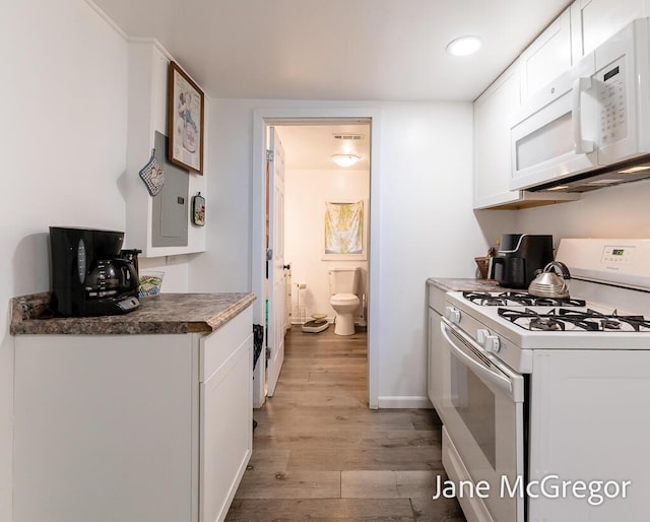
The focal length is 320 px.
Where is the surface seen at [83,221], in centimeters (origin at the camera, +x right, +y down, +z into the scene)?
(-100, -16, 133)

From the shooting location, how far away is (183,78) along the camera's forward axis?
1.81 metres

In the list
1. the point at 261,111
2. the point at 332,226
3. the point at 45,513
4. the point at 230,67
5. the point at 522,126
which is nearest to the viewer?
the point at 45,513

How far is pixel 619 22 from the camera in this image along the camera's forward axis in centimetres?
106

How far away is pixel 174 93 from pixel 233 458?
1809 millimetres

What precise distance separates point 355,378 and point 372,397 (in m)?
0.48

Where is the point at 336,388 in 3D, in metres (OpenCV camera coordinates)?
(0.09, 1.01, 2.53)

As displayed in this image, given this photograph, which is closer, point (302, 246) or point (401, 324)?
point (401, 324)

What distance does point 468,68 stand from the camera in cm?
182

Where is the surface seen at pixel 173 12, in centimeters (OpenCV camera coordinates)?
(-68, -111, 143)

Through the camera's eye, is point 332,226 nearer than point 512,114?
No

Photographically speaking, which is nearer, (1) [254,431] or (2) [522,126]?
(2) [522,126]

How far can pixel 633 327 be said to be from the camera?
0.96m

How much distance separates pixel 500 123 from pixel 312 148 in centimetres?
206

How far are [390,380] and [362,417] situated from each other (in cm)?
33

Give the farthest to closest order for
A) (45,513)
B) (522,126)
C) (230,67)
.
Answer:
(230,67), (522,126), (45,513)

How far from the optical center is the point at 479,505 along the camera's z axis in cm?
113

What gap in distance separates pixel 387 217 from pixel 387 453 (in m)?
1.46

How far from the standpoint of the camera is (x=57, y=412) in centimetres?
101

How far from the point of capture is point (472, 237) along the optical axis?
2.27m

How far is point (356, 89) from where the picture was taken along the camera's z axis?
6.84 feet

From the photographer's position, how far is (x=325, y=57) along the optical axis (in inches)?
68.3

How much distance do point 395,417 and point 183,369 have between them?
63.3 inches
